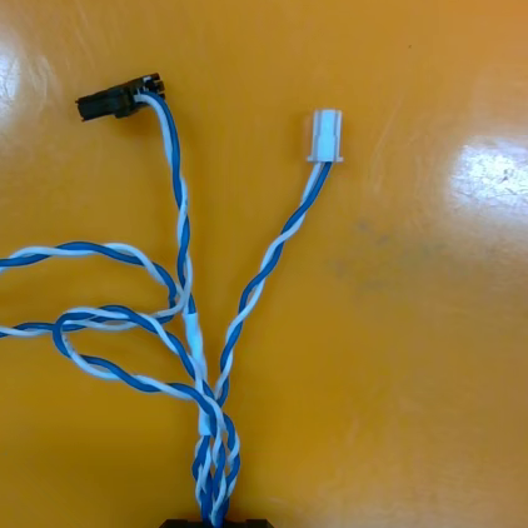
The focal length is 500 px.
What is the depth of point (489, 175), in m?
0.086
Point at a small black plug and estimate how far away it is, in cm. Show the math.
Pixel: (121, 99)
Edge pixels: (80, 114), (163, 86)
Span in pixels = √((163 - 80)² + (114 - 86)²) = 88 px
Real span ≈ 1.4 cm
Depth = focal length · real span / span in pixels = 500 · 1.4 / 88 = 8.0 cm
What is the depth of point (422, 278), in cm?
9.0
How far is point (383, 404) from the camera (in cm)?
9.5
